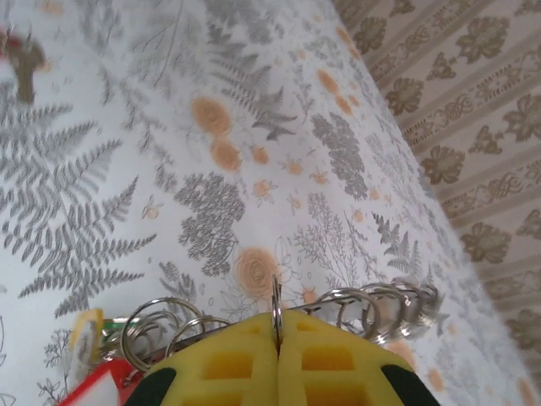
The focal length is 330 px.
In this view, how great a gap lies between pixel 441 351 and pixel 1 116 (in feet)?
1.441

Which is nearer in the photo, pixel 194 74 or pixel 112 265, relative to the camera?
pixel 112 265

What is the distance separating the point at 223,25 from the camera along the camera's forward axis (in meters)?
0.375

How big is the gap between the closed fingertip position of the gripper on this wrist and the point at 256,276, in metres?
0.163

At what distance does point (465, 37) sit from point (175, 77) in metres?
0.469

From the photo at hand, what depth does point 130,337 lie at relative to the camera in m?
0.175

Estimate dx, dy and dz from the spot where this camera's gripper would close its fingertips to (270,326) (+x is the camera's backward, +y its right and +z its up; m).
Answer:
(0.013, -0.002, 0.005)

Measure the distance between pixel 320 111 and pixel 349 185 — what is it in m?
0.107

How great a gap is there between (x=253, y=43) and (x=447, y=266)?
0.390 metres

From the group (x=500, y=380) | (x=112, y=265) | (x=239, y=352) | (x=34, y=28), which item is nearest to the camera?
(x=239, y=352)

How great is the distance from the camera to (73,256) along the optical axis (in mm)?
185

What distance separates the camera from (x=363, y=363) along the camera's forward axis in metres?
0.064

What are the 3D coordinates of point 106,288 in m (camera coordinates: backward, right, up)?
(-0.188, -0.095, -0.049)

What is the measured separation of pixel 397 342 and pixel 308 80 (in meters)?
0.331

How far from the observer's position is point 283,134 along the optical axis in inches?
13.93

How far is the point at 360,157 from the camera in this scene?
0.435 meters

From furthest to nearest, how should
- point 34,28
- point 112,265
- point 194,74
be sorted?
1. point 194,74
2. point 34,28
3. point 112,265

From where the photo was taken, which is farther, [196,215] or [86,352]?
[196,215]

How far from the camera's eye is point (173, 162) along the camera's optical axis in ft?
0.832

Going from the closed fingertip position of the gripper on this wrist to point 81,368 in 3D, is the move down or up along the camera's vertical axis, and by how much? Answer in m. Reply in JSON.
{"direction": "down", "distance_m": 0.048}

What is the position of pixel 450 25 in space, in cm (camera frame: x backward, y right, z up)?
(-52.5, 28.5, 28.4)

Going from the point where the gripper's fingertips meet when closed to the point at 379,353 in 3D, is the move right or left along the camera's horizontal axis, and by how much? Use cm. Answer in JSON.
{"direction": "right", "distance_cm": 2.1}

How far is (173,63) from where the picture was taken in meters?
0.300

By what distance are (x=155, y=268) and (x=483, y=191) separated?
511 mm

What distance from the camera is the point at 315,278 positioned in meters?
0.292

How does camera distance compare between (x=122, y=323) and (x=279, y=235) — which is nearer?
(x=122, y=323)

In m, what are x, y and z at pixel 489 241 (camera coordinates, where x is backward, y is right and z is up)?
(-0.515, 0.342, -0.061)
